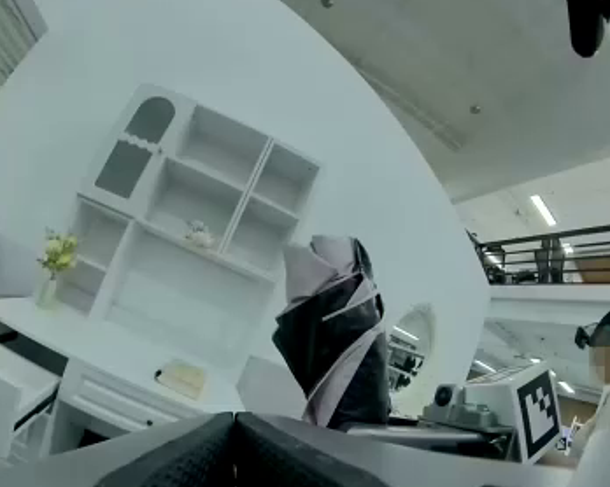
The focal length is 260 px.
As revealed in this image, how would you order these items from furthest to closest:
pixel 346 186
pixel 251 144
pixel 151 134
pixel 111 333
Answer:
pixel 346 186
pixel 251 144
pixel 151 134
pixel 111 333

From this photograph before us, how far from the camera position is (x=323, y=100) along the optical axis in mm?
1822

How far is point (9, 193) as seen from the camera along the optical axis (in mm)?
947

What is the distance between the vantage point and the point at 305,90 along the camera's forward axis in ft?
5.849

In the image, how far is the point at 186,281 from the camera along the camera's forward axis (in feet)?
4.335

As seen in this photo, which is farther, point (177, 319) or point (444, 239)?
point (444, 239)

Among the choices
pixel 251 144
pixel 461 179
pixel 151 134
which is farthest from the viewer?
pixel 461 179

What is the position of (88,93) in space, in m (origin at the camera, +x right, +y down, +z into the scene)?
(-1.266, -1.021, 1.226)

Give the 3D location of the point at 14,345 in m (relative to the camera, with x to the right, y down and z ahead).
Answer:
(-1.188, 0.394, 0.622)

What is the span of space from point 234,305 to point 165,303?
0.384 meters

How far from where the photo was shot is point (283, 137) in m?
1.659

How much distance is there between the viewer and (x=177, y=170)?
4.096 ft

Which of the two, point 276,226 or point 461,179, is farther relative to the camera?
point 461,179

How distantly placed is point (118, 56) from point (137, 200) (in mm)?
1215

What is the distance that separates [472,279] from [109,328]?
2.672 metres

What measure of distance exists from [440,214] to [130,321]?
229.9 centimetres

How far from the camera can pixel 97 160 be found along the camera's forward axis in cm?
98.5

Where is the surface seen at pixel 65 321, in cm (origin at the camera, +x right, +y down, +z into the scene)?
(-95.7, 29.4, 75.5)

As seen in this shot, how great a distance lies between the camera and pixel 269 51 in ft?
5.700

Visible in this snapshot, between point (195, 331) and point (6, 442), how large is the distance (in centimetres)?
108.5

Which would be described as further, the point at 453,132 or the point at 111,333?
the point at 453,132

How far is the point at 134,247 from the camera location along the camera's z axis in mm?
1172

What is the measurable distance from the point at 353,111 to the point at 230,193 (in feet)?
3.804
